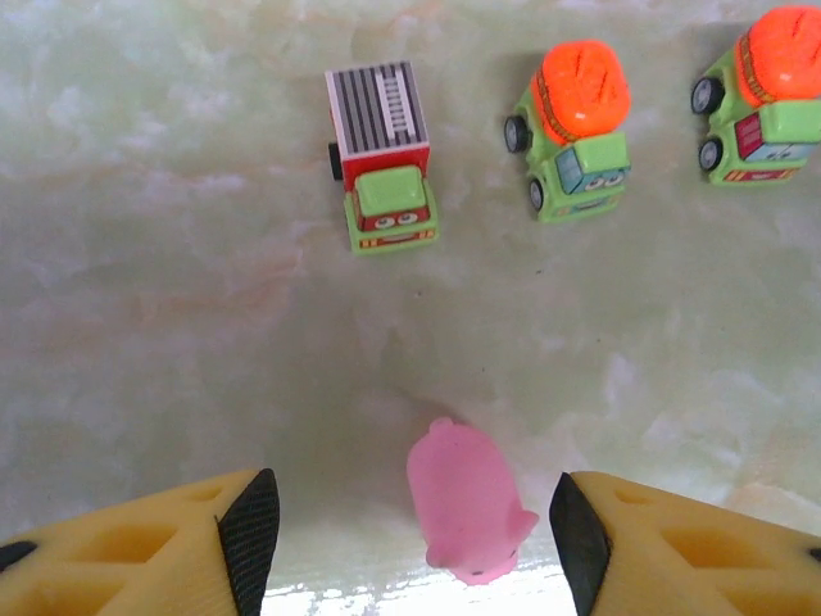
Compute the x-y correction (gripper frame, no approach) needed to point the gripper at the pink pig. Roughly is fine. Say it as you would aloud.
right one inch and down two inches

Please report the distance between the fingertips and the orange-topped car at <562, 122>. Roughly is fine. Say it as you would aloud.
four inches

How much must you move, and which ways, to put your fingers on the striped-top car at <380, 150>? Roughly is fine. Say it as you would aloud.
left zero inches, up two inches and forward three inches

